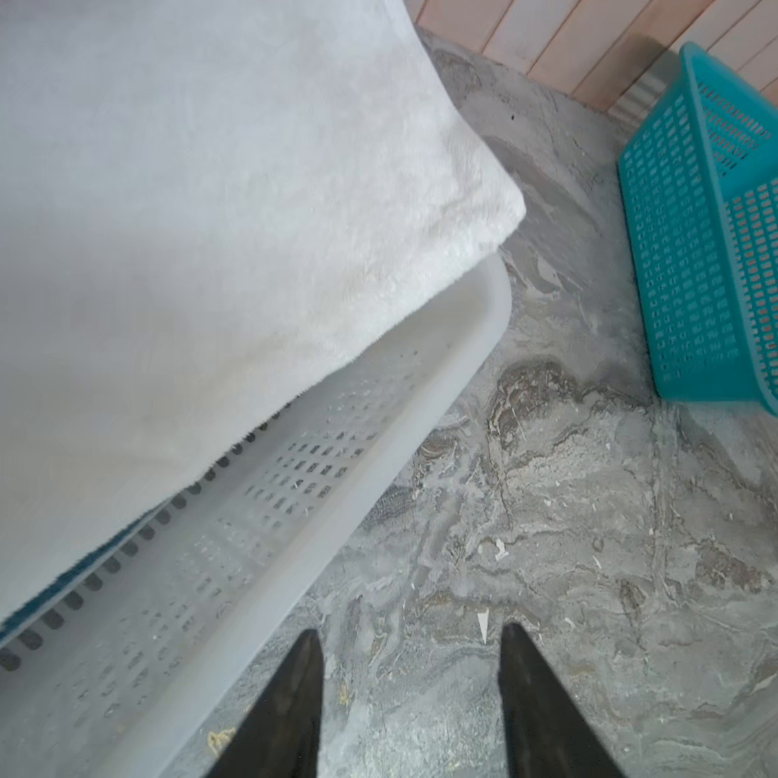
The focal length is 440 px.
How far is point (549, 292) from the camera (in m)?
0.407
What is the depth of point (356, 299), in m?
0.199
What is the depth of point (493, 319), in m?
0.222
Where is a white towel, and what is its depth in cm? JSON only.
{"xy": [131, 206], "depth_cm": 17.5}
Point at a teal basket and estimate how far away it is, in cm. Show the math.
Position in the image: (723, 252)
Endpoints: (705, 53), (769, 411)
Apparent size = sqrt((769 - 705)**2 + (411 - 53)**2) = 364 px
True size ~ 34.1 cm
Depth = focal length * true size / apparent size = 440 * 34.1 / 364 = 41.2 cm
